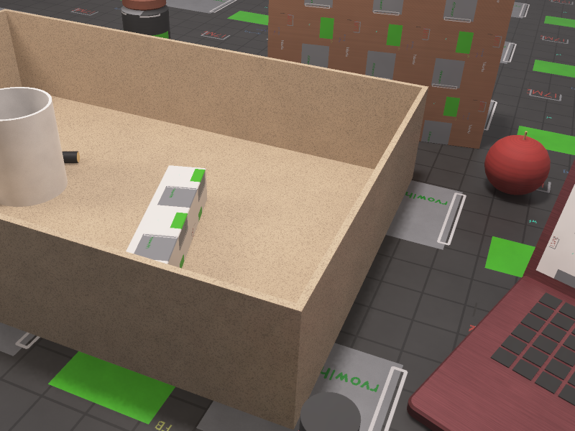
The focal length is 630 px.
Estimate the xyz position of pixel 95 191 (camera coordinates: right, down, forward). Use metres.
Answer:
(-0.219, -0.028, 0.716)

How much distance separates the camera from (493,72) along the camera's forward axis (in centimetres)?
78.1

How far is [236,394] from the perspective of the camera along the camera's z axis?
18.48 inches

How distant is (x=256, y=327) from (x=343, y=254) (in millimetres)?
97

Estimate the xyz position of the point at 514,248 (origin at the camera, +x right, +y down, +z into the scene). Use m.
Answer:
(0.240, 0.035, 0.660)

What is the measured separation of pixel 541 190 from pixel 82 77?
0.632 m

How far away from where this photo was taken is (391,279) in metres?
0.611

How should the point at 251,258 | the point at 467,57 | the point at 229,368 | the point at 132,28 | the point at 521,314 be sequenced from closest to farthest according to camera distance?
the point at 229,368 → the point at 521,314 → the point at 251,258 → the point at 467,57 → the point at 132,28

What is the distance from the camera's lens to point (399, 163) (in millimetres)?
638

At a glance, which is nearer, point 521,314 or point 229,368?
point 229,368

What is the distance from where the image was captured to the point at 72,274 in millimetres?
469

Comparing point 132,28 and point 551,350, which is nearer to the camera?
point 551,350

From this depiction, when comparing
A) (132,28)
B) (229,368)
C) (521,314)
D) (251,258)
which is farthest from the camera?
(132,28)

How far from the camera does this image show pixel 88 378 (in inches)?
19.58

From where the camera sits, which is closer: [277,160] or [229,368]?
[229,368]

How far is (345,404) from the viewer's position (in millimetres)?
315

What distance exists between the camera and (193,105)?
835 millimetres

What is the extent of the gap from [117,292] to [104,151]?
37.5 centimetres

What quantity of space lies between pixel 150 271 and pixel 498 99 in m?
0.728

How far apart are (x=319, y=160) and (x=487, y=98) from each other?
230 mm

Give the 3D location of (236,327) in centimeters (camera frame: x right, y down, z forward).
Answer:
(-3.5, 7.7, 42.9)

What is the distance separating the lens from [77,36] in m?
0.848

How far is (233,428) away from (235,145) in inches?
17.10
